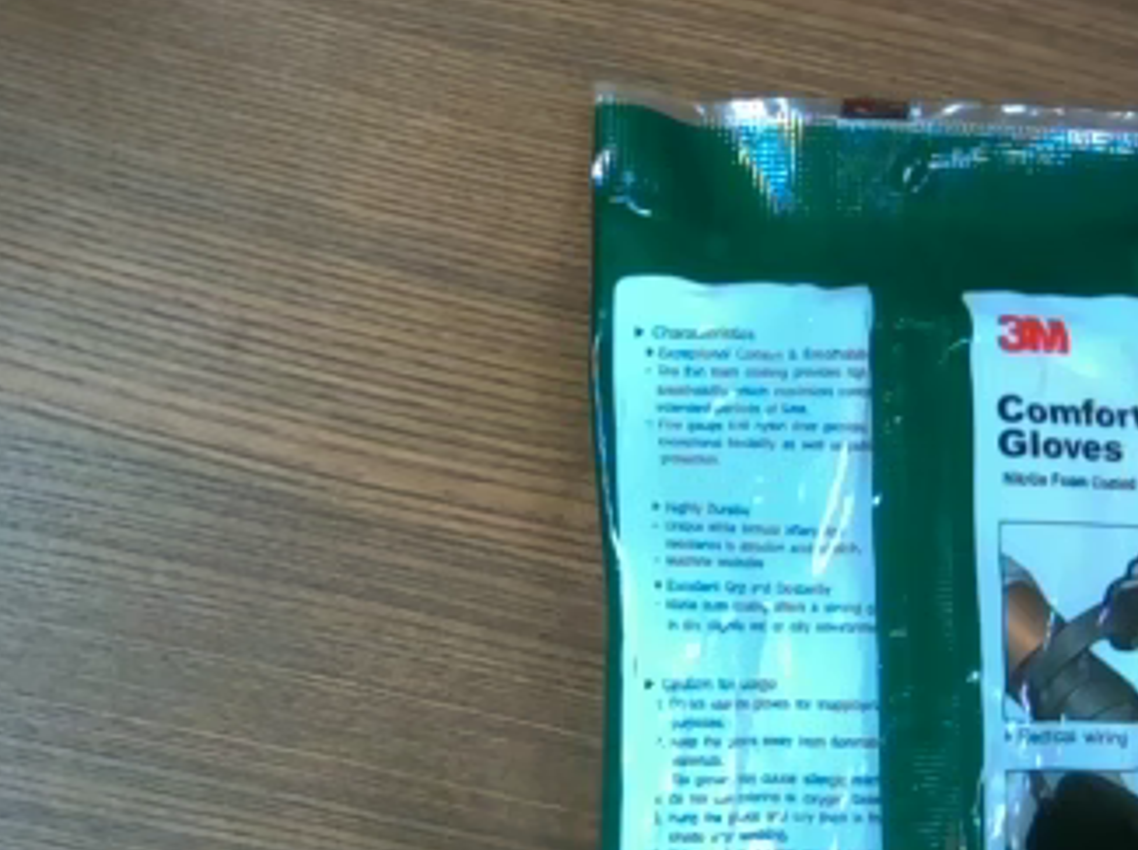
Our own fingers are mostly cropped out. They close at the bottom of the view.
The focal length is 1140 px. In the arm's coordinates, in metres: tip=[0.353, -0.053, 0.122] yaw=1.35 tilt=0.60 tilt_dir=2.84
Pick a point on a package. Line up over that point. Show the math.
Package: pixel (912, 355)
Spot straight below the gripper: (408, 708)
Error right in the picture ~ 0.101 m
Error up in the picture ~ 0.072 m
Picture right, in the arm's axes = (cos(yaw), sin(yaw)) = (cos(1.35), sin(1.35)) = (0.219, 0.976)
Picture up, in the arm's axes = (-sin(yaw), cos(yaw)) = (-0.976, 0.219)
Move = error right * picture right + error up * picture up = 0.101 * (0.219, 0.976) + 0.072 * (-0.976, 0.219) = (-0.048, 0.114) m
New position = tip + move = (0.353, -0.053) + (-0.048, 0.114) = (0.305, 0.061) m
Length of the move = sqrt((-0.048)**2 + 0.114**2) = 0.124 m
Lined up before moving (within 0.02 m)? 0.124 >= 0.02, so no
